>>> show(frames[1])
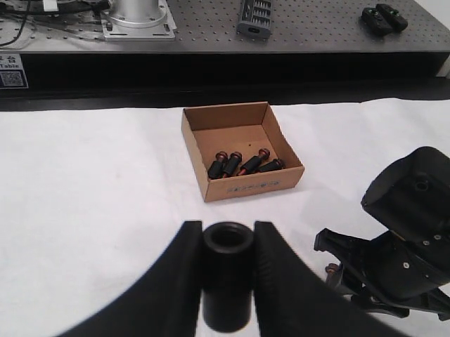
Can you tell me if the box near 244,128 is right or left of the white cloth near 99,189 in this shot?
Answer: right
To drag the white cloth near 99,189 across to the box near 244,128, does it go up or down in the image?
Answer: up
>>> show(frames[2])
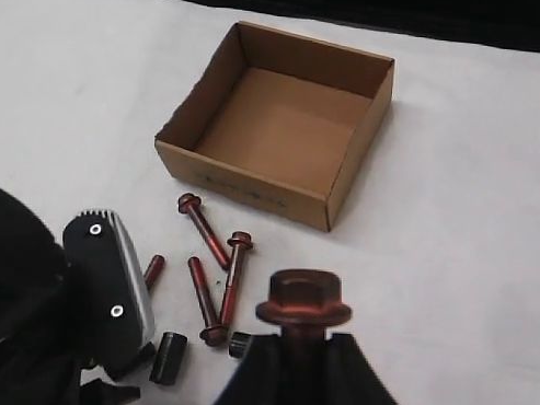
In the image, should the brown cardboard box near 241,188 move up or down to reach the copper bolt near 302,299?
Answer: down
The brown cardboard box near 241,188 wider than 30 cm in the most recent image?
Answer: no
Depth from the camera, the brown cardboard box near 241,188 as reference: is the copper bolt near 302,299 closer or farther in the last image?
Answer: closer
